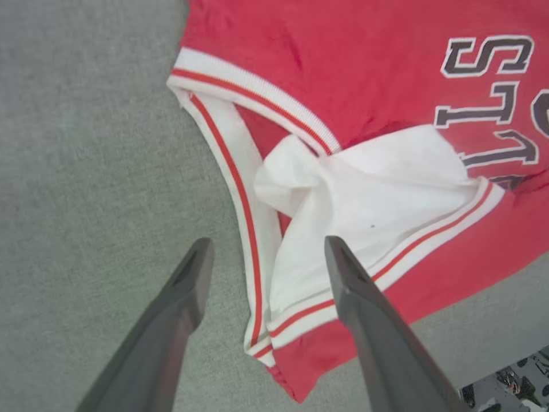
Say the depth of point (x=347, y=375). Give it in millimetres.

194 millimeters

From the camera, how far is point (x=246, y=360)? Give it in millimetres.

178 millimeters

the garment located at (x=366, y=194) further than 310 millimeters from cam
(yes/no)

no

Quick one: point (x=34, y=219) or point (x=275, y=389), which is farther out from the camera?

point (x=275, y=389)

How far into the scene is point (x=461, y=18), counting from the camera? Give it in millimetres.

167 millimeters

Roughly how far is point (x=417, y=206) from the garment located at (x=366, y=194) in the actual scene? Give it in millimetres.

37 millimeters

Estimate, in the real 3D scene, the distance from point (x=275, y=389) to point (x=28, y=195). Give it in millimetres.

188 millimeters

